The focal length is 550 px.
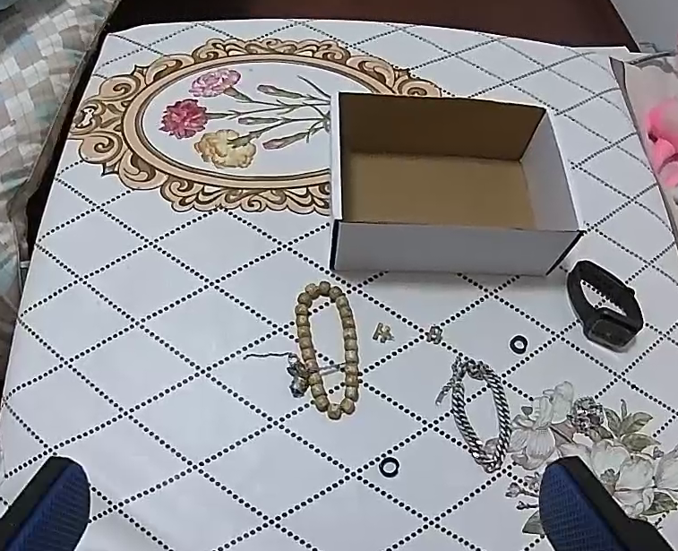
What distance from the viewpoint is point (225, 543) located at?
31.9 centimetres

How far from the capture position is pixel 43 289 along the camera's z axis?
0.387 metres

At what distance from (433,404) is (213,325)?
0.541ft

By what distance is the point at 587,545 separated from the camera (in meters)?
0.088

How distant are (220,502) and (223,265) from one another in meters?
0.172

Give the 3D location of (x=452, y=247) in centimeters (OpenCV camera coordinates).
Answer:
(7.9, -2.0, 37.8)

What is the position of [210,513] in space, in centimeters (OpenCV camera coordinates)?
(-8.2, 15.4, 32.7)

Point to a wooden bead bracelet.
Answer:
(330,349)

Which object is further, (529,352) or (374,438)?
(529,352)

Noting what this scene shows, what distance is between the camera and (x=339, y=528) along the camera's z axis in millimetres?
330

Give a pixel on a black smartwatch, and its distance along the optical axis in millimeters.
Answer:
[604,300], 416 millimeters

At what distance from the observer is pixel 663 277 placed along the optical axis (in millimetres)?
428

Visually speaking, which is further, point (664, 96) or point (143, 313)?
point (664, 96)

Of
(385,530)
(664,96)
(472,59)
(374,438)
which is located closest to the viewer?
(385,530)

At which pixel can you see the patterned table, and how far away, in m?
(163, 409), 0.355 m

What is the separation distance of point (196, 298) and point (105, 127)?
0.199 meters

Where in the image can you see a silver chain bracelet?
[479, 412]

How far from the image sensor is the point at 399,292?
0.406 m

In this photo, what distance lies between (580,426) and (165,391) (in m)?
0.300

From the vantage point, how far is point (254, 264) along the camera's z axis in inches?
16.09

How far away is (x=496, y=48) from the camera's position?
539 millimetres
